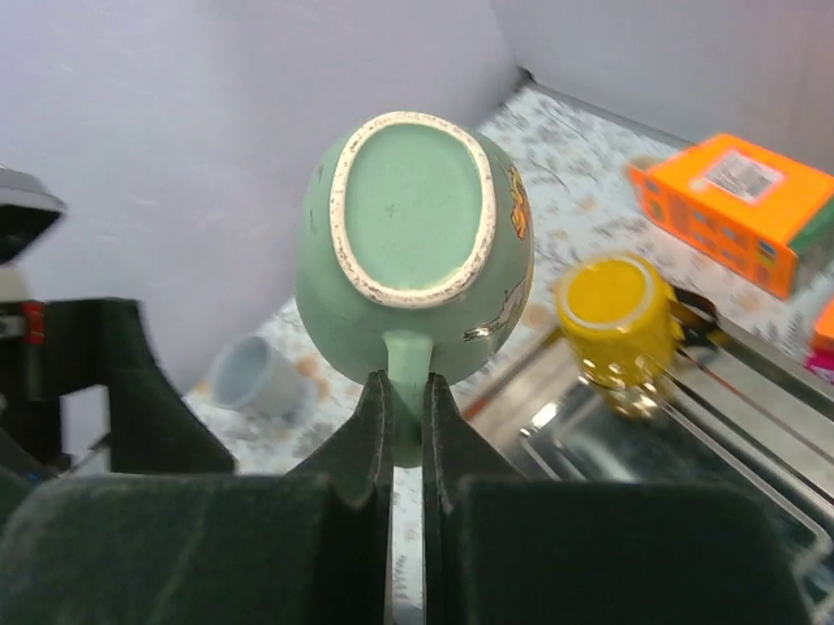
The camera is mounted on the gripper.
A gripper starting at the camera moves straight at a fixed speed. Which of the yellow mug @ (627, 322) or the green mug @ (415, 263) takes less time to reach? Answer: the green mug
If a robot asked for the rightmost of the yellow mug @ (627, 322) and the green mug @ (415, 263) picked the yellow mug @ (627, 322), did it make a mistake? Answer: no
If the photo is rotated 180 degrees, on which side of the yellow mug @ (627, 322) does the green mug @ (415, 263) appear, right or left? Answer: right
